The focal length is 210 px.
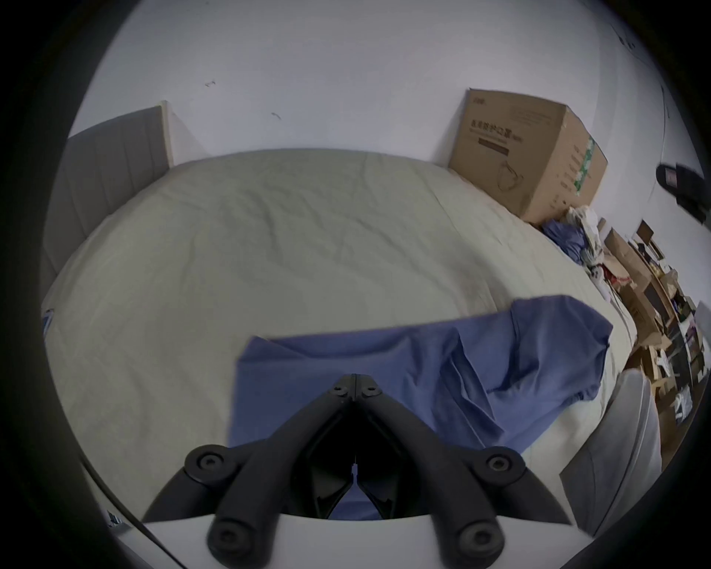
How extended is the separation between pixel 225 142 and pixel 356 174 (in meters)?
0.755

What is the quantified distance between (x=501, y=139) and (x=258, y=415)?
1.088 metres

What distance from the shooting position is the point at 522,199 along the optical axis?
1.873 feet

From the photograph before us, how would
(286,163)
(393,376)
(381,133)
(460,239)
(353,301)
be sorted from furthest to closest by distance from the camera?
(381,133), (286,163), (460,239), (353,301), (393,376)

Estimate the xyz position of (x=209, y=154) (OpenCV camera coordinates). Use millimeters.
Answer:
(-730, -655, 745)

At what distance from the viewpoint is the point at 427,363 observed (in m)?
0.172

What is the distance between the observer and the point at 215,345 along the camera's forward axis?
6.48 inches

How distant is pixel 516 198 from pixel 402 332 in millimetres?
783

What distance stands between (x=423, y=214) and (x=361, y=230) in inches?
6.55

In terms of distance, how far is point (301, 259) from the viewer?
0.863 ft

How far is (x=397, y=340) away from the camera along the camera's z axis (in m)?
0.192

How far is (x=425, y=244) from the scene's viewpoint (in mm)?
327

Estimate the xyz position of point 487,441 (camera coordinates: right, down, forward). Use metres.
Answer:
(0.107, 0.127, 0.118)

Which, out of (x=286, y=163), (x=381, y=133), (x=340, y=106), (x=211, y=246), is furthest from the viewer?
(x=381, y=133)

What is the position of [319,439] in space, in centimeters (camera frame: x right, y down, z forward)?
(-1.3, 5.4, 6.0)

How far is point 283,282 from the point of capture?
0.231 meters

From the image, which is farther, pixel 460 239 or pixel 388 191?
pixel 388 191

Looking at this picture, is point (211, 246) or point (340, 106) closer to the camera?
point (211, 246)

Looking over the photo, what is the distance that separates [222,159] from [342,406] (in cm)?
101.6

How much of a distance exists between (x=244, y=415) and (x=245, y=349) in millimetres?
61

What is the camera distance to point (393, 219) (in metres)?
0.374

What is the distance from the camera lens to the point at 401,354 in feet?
0.581

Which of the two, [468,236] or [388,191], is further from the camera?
[388,191]
